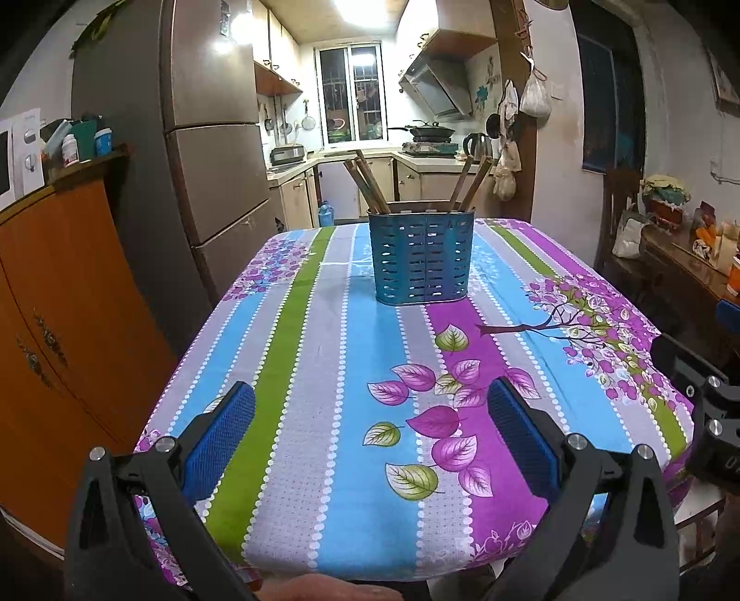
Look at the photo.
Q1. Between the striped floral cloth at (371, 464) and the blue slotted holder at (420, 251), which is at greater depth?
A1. The blue slotted holder

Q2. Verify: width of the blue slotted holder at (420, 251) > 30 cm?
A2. No

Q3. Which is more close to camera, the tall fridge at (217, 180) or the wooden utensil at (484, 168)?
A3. The wooden utensil

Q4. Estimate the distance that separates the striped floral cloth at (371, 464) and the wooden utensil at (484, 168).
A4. 40 cm

